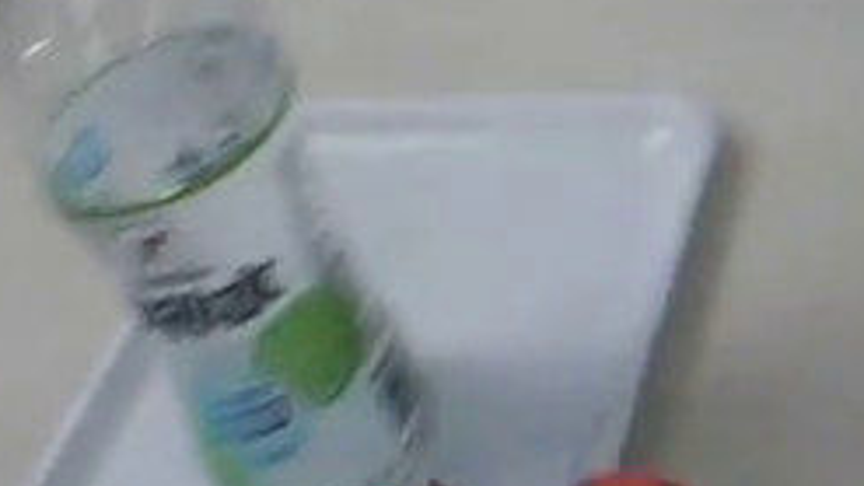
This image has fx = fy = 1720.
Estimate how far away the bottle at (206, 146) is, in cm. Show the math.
Actual size ~ 6.6 cm
Edges: (63, 219), (292, 104)
Size in pixels = sqrt((292 - 63)**2 + (219 - 104)**2) = 256 px
Depth = focal length * actual size / size in pixels = 1720 * 6.6 / 256 = 44.3 cm
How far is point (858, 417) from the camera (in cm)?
51.9
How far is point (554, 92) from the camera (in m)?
0.679
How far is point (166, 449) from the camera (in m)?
0.577
